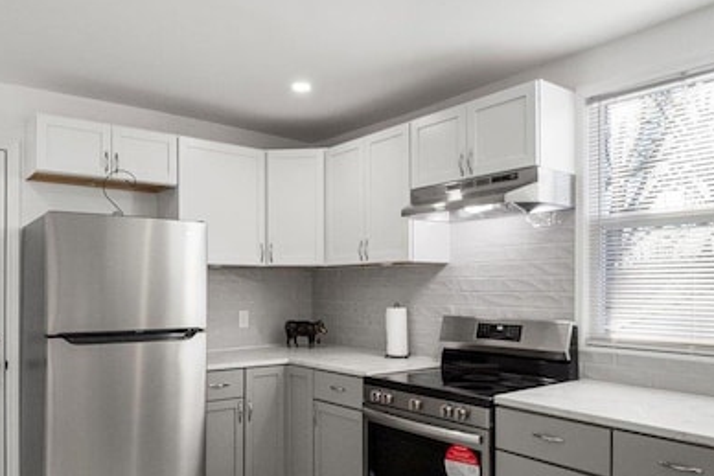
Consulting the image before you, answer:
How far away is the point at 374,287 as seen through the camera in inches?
161

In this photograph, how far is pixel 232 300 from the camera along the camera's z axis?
13.6 ft

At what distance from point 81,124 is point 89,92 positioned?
314mm

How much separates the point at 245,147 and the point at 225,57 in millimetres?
992

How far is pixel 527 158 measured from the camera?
2.85 metres

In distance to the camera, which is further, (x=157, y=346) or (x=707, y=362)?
(x=157, y=346)

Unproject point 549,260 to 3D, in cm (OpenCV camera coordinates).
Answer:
(96, 12, 307)

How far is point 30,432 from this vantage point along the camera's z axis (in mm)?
2898

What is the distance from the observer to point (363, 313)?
13.7ft

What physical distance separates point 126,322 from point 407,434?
4.72 ft

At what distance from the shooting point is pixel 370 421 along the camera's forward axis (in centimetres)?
292

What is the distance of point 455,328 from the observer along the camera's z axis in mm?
3334

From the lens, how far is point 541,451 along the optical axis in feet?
7.23

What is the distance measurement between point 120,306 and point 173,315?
0.90 ft

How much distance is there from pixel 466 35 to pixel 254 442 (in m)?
2.46

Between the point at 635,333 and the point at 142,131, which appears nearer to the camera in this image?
the point at 635,333

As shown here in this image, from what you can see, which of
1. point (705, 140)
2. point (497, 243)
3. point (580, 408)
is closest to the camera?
point (580, 408)

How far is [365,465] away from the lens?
294 centimetres

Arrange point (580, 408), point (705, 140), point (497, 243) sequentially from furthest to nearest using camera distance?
point (497, 243) → point (705, 140) → point (580, 408)

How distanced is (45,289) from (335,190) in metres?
1.88

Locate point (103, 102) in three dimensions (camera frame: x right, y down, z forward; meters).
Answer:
(-1.56, -0.83, 3.70)

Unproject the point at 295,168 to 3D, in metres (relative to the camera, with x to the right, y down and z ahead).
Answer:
(-0.42, -0.45, 4.03)
